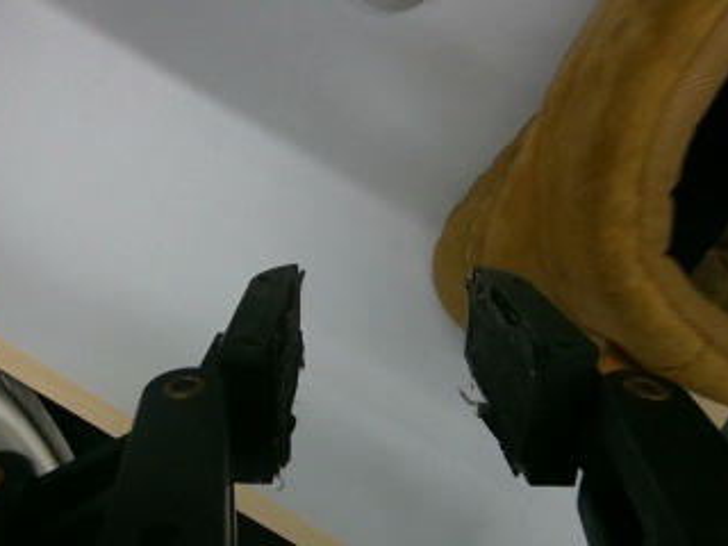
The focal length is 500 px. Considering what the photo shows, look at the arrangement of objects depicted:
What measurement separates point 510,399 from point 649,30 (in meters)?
0.076

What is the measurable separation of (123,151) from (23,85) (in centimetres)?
6.0

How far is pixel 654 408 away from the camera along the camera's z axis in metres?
0.067

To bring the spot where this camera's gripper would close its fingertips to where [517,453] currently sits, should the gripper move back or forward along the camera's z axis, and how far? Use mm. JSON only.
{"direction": "back", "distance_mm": 33}

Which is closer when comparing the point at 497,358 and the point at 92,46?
the point at 497,358

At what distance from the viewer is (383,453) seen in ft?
0.826

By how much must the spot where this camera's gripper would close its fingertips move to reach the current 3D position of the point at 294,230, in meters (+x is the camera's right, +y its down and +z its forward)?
(-0.037, -0.027, 0.128)

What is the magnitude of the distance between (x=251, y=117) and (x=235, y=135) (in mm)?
12

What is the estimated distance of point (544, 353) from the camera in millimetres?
74

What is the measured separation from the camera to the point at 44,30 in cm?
23.2

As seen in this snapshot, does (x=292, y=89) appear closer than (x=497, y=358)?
No

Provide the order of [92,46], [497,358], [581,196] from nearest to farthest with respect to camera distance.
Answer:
[497,358] < [581,196] < [92,46]

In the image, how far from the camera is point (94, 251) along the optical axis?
0.242 metres

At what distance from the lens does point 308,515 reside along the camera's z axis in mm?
255

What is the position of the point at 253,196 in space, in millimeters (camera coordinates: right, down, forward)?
(-54, -37, 239)

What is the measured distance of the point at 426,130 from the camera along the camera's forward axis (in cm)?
23.6

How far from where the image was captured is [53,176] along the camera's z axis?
9.38 inches

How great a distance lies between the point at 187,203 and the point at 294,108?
2.76 inches

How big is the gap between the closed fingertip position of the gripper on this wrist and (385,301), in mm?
132

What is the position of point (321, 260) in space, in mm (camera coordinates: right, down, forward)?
(-21, -6, 242)

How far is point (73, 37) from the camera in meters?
0.232

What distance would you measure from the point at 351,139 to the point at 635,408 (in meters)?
0.193

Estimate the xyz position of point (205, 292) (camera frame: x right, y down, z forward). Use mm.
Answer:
(-79, 10, 244)

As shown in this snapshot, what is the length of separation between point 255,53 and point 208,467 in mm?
221

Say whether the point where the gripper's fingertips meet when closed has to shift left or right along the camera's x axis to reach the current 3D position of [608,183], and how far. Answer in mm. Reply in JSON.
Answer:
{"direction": "right", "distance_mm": 47}

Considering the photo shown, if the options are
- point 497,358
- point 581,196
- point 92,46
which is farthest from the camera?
point 92,46
